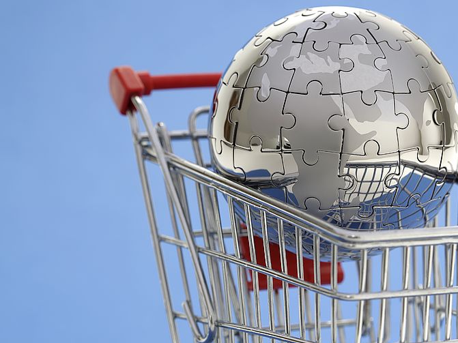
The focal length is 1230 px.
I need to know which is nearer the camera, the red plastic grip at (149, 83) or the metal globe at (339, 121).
metal globe
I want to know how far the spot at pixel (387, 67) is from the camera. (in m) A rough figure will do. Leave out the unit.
0.36
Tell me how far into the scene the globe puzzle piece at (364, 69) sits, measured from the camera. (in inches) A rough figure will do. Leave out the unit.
14
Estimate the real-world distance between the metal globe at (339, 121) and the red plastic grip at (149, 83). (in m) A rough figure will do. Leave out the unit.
0.10
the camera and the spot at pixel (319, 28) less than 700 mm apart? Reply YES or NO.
YES
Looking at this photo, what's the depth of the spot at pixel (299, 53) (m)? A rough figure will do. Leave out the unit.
0.36
